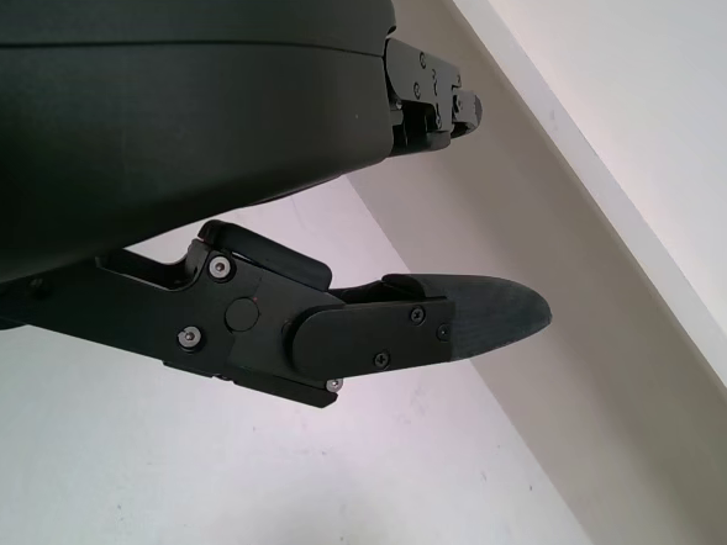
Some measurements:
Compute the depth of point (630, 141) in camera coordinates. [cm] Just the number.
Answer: 45.9
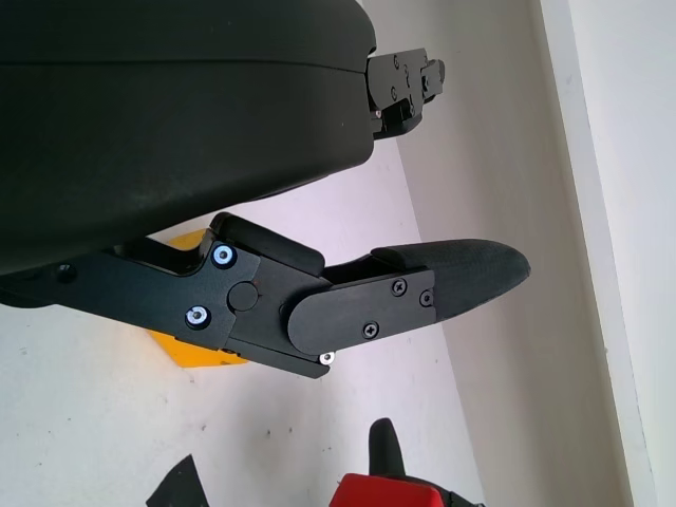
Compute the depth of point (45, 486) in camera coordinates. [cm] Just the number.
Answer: 13.0
